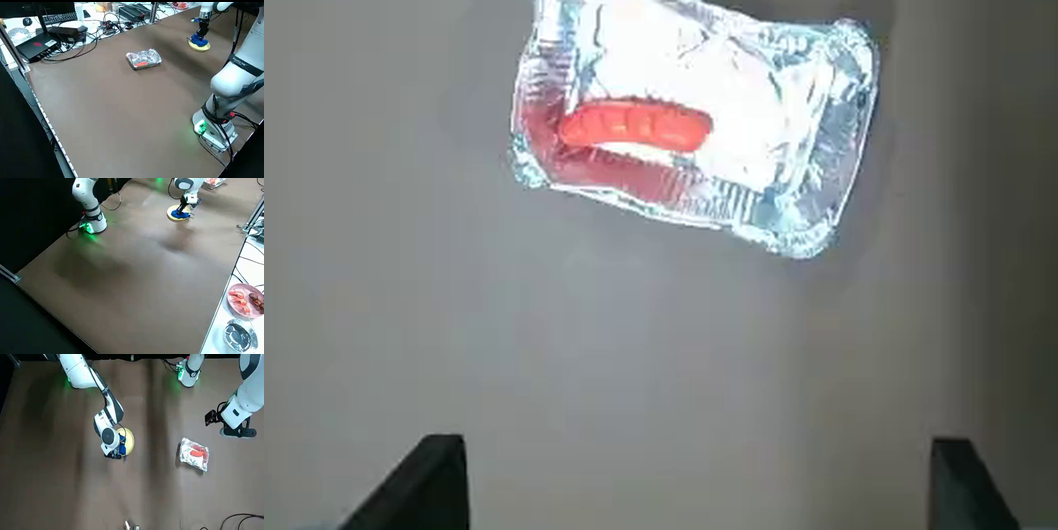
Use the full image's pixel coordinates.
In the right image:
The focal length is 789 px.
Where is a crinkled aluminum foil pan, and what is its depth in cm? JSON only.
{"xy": [762, 172], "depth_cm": 53.7}
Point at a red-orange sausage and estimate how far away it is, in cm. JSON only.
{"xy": [631, 125], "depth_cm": 53.1}
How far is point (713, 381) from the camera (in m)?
0.598
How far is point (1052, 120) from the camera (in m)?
0.538
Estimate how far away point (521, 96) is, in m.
0.507
